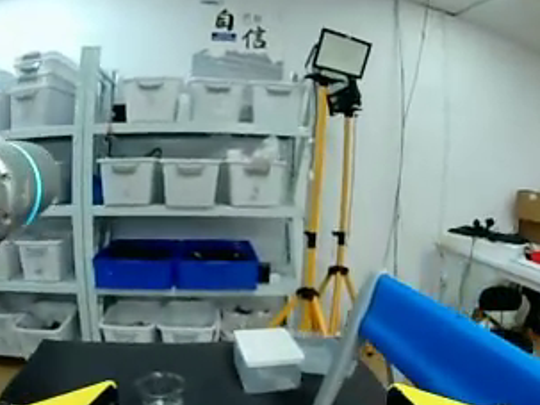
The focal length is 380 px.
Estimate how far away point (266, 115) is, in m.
1.822
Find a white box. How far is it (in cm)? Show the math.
Position in the image: (189, 179)
Endpoints: (164, 182), (216, 182)
Size in pixels = 216 − 164 = 52 px
Physical size ≈ 24.7 cm
Depth = focal length × physical size ÷ size in pixels = 380 × 24.7 ÷ 52 = 180.5 cm
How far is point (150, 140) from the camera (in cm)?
214.4
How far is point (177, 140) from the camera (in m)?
2.168
